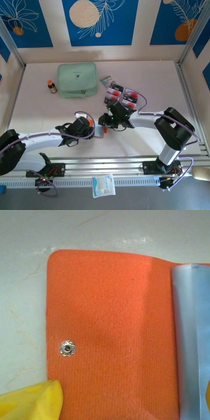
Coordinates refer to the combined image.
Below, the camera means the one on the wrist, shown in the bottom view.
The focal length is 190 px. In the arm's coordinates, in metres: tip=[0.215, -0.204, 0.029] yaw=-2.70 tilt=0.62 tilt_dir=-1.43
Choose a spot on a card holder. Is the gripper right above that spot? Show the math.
Card holder: pixel (107, 301)
Where the gripper would land: (131, 386)
Gap right in the picture ≈ -0.013 m
Gap up in the picture ≈ 0.047 m
Picture right, in the arm's axes = (cos(yaw), sin(yaw)) = (cos(-2.70), sin(-2.70)) = (-0.904, -0.427)
Picture up, in the arm's axes = (-sin(yaw), cos(yaw)) = (0.427, -0.904)
Move = gap right × picture right + gap up × picture up = -0.013 × (-0.904, -0.427) + 0.047 × (0.427, -0.904) = (0.032, -0.037) m
Goal = tip + move = (0.215, -0.204) + (0.032, -0.037) = (0.247, -0.241) m
Distance to move = √(0.032² + (-0.037)²) = 0.049 m
Lined up (within 0.02 m)? 0.049 ≥ 0.02, so no
